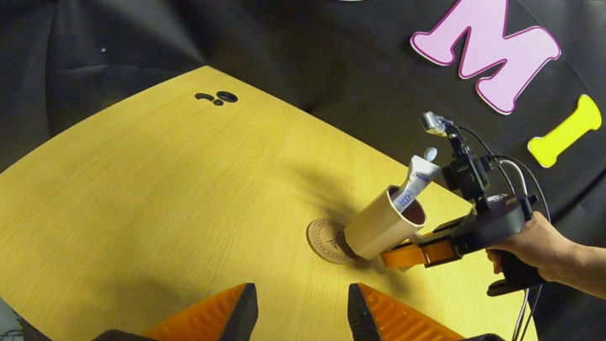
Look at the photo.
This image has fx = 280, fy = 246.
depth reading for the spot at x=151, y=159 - 37 cm.
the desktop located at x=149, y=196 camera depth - 32 cm.
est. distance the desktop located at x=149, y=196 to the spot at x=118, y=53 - 56 cm.
